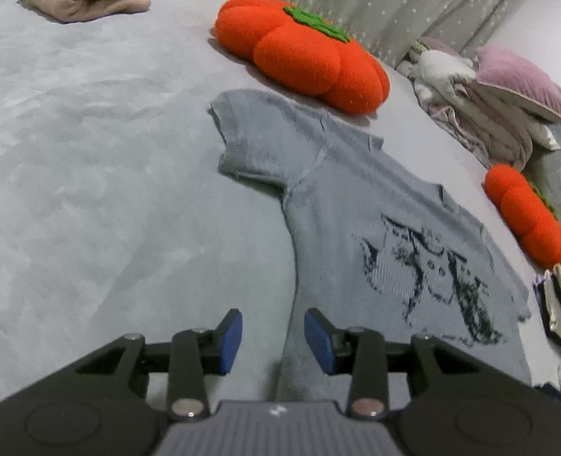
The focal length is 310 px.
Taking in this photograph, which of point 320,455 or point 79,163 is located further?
point 79,163

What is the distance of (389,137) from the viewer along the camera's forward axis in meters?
0.57

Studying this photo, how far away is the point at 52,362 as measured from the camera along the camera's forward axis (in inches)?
4.75

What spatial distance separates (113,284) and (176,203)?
8.4 centimetres

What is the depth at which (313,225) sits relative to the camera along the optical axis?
28.2 cm

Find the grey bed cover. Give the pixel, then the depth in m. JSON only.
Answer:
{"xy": [66, 208], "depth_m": 0.178}

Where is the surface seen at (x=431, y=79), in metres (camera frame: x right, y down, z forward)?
(0.602, -0.601, 1.008)

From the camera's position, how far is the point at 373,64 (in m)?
0.53

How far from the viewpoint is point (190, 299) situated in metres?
0.19

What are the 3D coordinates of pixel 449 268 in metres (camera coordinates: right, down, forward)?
(0.224, 0.051, 0.358)

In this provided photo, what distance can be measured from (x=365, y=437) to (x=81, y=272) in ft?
0.60

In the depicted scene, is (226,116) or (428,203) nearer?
(226,116)

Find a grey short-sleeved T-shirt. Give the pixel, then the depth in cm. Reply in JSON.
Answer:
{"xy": [352, 217], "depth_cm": 32.1}

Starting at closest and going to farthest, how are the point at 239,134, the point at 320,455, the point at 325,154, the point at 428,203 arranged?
the point at 320,455
the point at 239,134
the point at 325,154
the point at 428,203

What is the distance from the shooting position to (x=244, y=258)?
0.23 meters

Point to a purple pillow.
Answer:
(517, 78)

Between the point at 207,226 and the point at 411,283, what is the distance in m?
0.22

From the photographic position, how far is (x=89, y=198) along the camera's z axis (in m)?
0.19

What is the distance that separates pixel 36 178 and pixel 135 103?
0.14 meters

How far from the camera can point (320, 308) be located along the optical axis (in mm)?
229
